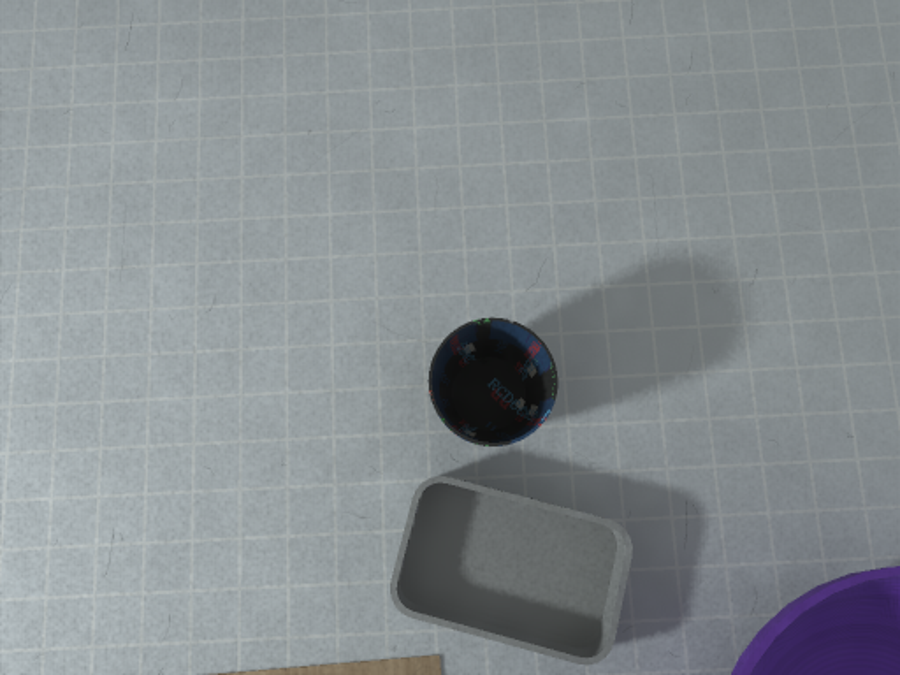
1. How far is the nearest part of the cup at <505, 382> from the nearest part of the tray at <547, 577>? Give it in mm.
17
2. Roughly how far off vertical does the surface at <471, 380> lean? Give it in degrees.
90
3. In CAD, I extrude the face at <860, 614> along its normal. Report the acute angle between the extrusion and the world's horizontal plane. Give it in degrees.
48
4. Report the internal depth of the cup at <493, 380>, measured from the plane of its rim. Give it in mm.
45
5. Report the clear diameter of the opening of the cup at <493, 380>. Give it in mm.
48
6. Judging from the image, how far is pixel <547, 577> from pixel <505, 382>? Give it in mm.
86
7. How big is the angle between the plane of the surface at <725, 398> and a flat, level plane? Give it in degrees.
0
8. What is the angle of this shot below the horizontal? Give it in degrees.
79
